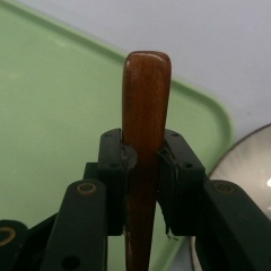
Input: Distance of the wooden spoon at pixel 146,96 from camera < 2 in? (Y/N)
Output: N
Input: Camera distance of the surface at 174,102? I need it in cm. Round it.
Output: about 22 cm
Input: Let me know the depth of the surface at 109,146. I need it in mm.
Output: about 89 mm
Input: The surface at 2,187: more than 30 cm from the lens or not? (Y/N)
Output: N
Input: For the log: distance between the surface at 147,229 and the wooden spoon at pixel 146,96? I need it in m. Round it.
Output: about 0.05 m
